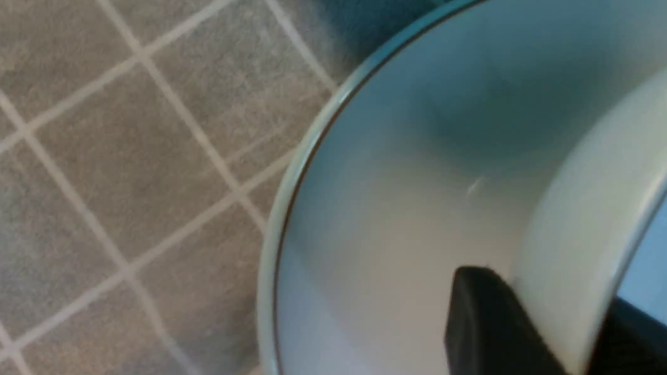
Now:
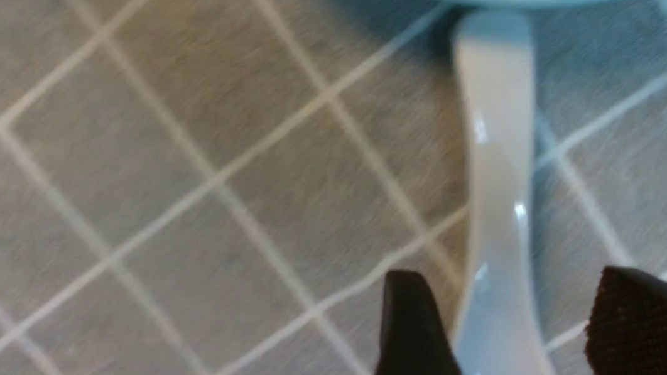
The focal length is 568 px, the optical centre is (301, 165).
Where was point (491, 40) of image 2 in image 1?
out of view
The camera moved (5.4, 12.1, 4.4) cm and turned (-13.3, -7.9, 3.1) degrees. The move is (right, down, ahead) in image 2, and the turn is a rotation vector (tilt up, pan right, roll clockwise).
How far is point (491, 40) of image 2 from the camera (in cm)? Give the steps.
In image 1: out of view, so can't triangulate
Estimated depth ≈ 13.5 cm
